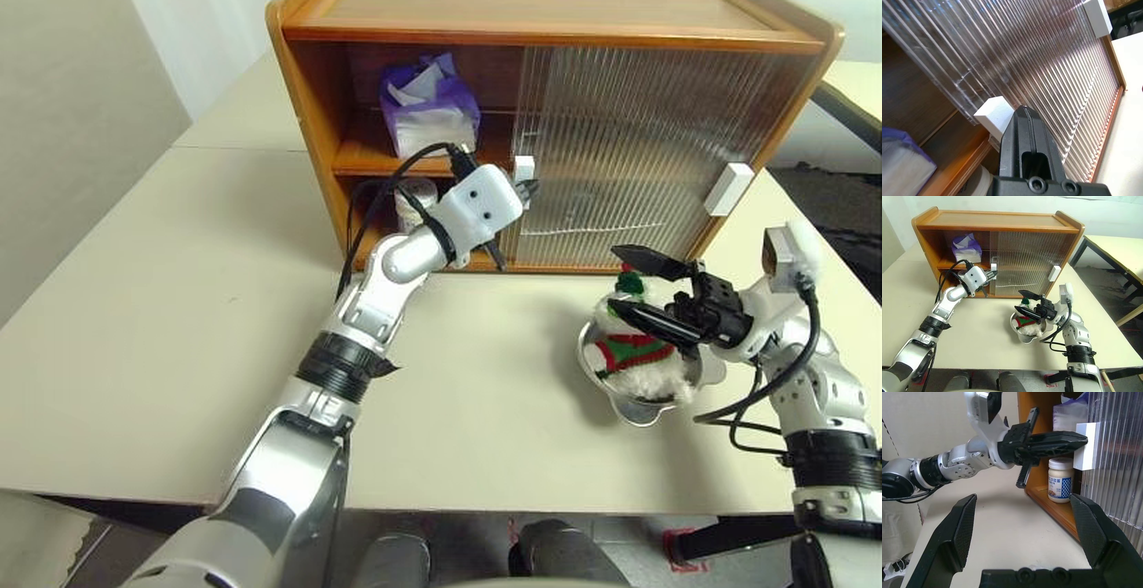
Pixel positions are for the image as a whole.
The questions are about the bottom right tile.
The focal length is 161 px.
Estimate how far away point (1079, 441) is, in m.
0.182
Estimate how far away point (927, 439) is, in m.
0.854
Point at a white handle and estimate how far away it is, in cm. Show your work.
Pixel: (1086, 445)
Edges: (1084, 469), (1088, 422)
Apparent size = √((1088 - 1084)² + (469 - 422)²) = 47 px
Real size ≈ 5.4 cm
Depth = focal length × real size / apparent size = 161 × 5.4 / 47 = 18.5 cm
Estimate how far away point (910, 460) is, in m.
0.331
